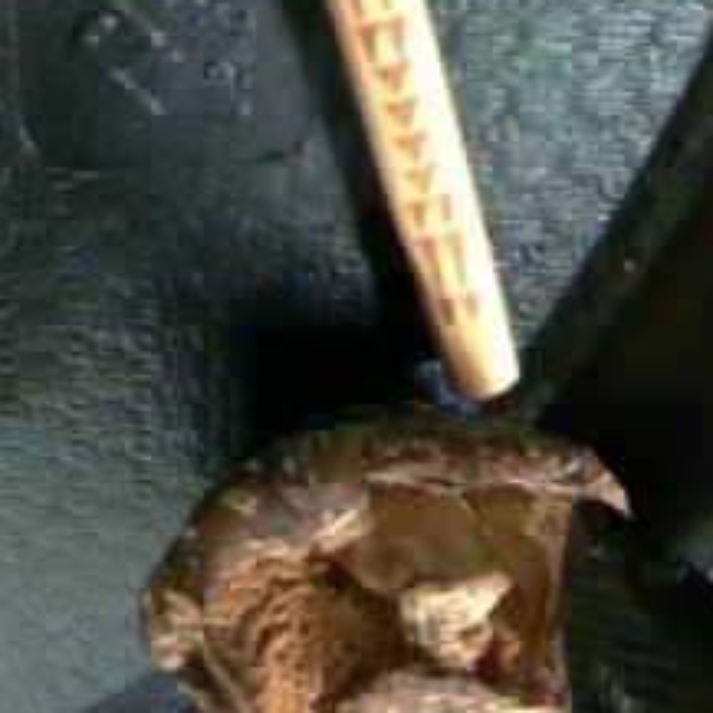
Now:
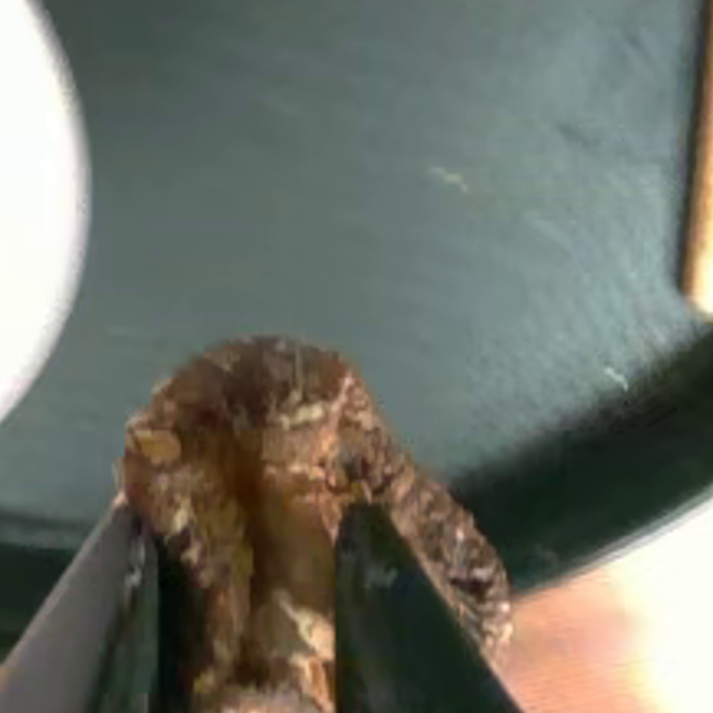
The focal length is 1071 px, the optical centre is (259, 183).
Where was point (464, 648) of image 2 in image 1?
on the gripper
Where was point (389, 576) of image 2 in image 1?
on the gripper
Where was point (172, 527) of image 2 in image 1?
on the gripper
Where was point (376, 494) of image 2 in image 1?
on the gripper
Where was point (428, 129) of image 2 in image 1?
out of view
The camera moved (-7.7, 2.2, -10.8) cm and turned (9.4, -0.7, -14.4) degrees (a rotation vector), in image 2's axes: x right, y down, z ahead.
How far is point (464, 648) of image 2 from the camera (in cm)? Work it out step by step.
Match in image 1: it moves with the camera, so can't triangulate
Estimated depth ≈ 6.7 cm
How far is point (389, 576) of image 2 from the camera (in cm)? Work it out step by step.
Match in image 1: it moves with the camera, so can't triangulate
Estimated depth ≈ 7.7 cm
